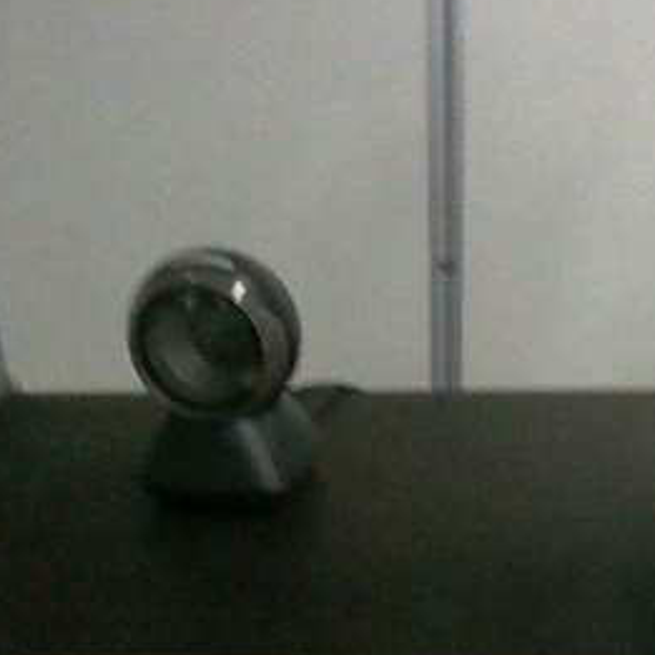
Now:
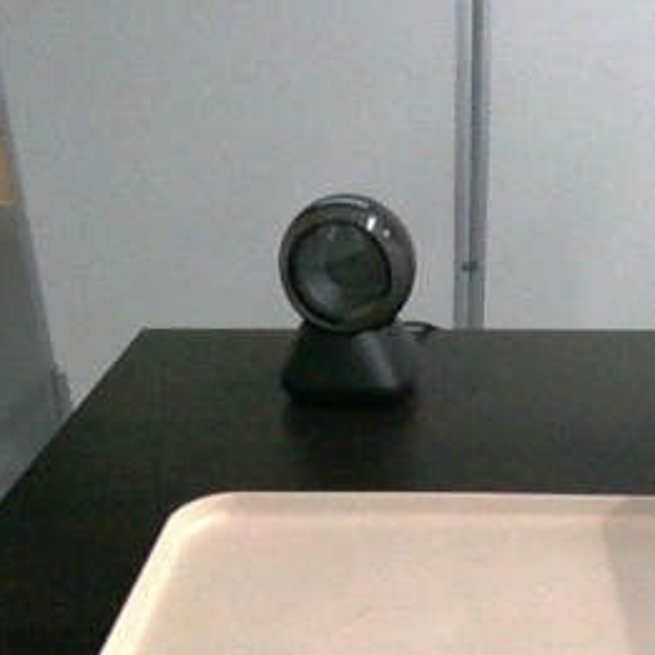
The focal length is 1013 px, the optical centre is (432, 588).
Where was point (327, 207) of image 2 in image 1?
[183, 269]
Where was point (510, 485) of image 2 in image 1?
[404, 637]
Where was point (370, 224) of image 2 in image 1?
[236, 289]
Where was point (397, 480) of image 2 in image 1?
[261, 629]
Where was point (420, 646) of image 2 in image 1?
out of view
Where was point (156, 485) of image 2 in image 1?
out of view
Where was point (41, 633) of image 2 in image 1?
out of view
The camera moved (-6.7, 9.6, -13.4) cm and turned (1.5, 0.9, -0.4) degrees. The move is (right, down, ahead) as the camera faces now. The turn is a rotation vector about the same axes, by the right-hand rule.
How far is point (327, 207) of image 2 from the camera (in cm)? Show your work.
In image 1: (183, 269)
Lens distortion: small
Corrected for the turn = (183, 269) rotated by (-1.5, -0.9, 0.4) degrees = (170, 295)
Parallax in x = 170 − 327 = -157 px
Pixels from centre = 170 − 432 = -262 px
Depth = (focal length × move right − pixels from centre × move ahead) ÷ parallax = (1013 × (-6.7) − (-262) × (-13.4)) ÷ (-157) = (-6787.1 − 3510.8) ÷ (-157) = -10297.9 ÷ (-157) = 65.6 cm
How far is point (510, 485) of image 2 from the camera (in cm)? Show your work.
In image 1: (404, 637)
Lens distortion: small
Corrected for the turn = (404, 637) rotated by (-1.5, -0.9, 0.4) degrees = (388, 663)
Parallax in y = 663 − 485 = 178 px
Pixels from centre = 663 − 588 = 75 px
Depth = (focal length × move down − pixels from centre × move ahead) ÷ parallax = (1013 × 9.6 − 75 × (-13.4)) ÷ 178 = (9724.8 − (-1005)) ÷ 178 = 10729.8 ÷ 178 = 60.3 cm
